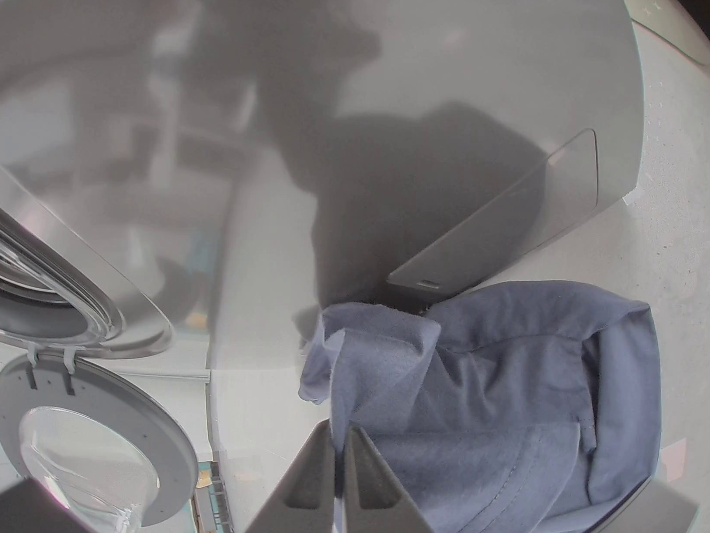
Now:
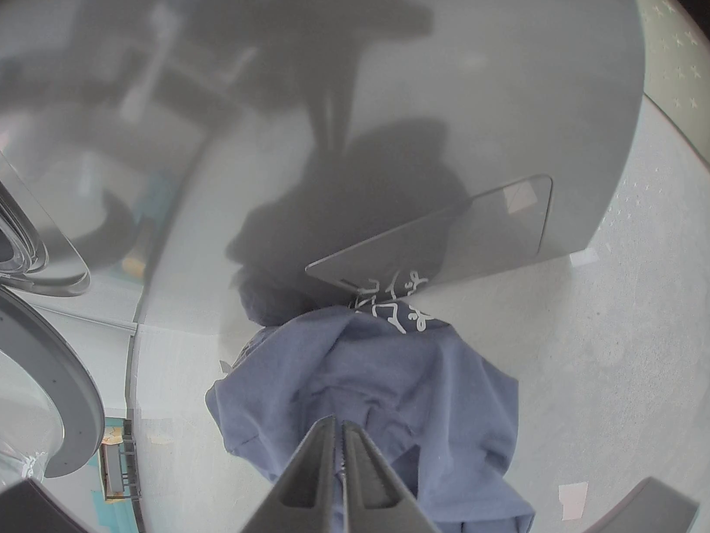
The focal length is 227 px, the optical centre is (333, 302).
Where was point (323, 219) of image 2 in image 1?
[405, 224]
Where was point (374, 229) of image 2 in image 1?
[452, 222]
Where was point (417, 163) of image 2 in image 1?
[484, 149]
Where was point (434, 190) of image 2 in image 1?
[501, 170]
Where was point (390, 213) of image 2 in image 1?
[465, 202]
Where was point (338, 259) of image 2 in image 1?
[418, 260]
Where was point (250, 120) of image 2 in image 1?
moved
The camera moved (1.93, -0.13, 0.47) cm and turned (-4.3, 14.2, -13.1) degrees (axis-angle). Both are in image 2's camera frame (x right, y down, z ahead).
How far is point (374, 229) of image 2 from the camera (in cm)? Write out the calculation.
Same point in image 1: (452, 222)
Lens distortion: too large to triangulate
Depth by eye ≈ 9.6 cm
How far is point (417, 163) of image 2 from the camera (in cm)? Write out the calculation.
Same point in image 1: (484, 149)
Lens distortion: too large to triangulate
Depth by eye ≈ 6.1 cm
